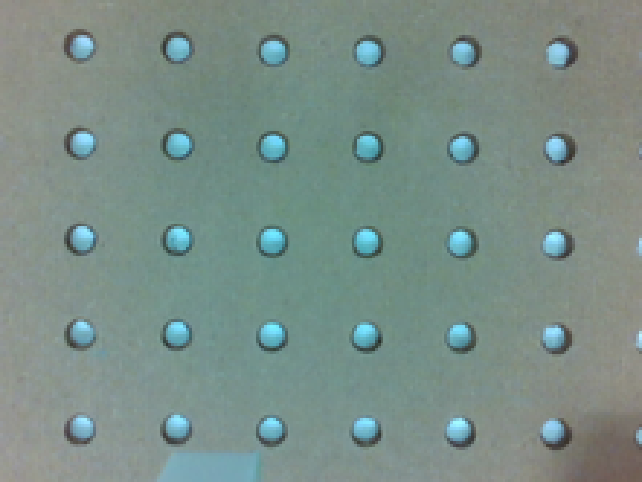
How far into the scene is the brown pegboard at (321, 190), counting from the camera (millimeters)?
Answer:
around 237 millimeters
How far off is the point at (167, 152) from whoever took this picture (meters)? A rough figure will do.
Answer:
around 0.24 meters
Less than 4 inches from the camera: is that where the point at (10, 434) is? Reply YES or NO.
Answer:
NO
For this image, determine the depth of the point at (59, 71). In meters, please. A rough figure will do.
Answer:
around 0.23 meters
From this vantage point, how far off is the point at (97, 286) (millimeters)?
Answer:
around 235 millimeters
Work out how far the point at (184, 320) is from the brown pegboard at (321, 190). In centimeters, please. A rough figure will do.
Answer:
around 5 centimeters
